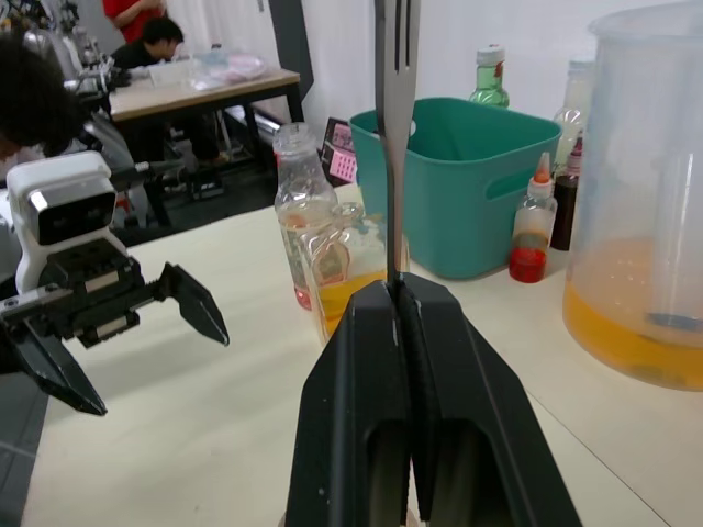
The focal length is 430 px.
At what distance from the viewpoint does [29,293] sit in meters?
0.257

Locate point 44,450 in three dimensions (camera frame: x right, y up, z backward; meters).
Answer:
(-0.261, -0.164, -0.363)

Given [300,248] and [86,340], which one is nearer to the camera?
[86,340]

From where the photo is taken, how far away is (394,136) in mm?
84

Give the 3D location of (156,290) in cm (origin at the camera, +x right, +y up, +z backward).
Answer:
(-13.9, -2.3, -30.7)

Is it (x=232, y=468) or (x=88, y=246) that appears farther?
(x=232, y=468)

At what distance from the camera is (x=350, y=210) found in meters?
0.367

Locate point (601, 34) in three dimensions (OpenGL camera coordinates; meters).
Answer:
(0.183, 0.164, -0.315)

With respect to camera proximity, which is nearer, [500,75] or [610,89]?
[610,89]

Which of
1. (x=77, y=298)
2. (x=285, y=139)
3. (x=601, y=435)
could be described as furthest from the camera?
(x=285, y=139)

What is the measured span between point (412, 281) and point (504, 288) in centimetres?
43.6

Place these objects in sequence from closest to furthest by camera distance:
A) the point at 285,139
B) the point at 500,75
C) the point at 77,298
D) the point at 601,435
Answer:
the point at 77,298 → the point at 601,435 → the point at 285,139 → the point at 500,75

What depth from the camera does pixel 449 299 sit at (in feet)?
0.257

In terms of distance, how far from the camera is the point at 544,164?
0.440 metres

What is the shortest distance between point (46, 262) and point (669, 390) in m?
0.469

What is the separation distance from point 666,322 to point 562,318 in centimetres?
11.1

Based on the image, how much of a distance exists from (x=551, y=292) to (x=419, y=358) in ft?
1.503

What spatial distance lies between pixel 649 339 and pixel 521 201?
18.7cm

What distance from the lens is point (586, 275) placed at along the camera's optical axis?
38.0 centimetres

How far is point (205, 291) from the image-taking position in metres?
0.310

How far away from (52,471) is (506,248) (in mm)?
486

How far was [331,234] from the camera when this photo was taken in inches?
14.53

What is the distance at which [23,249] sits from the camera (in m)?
0.257
